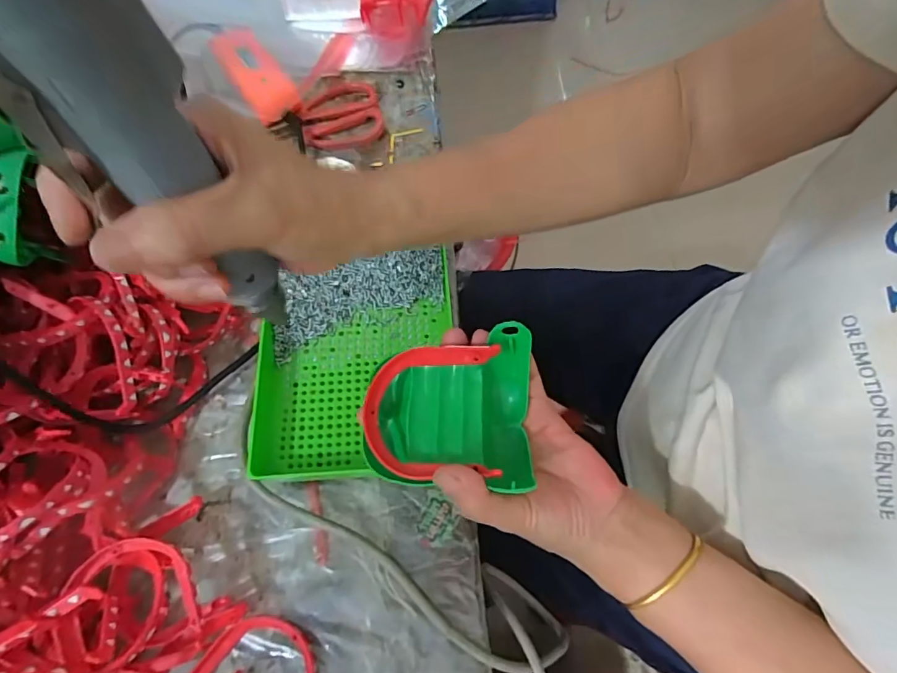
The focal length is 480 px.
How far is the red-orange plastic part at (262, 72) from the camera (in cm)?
51.5
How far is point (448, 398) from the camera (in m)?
0.254
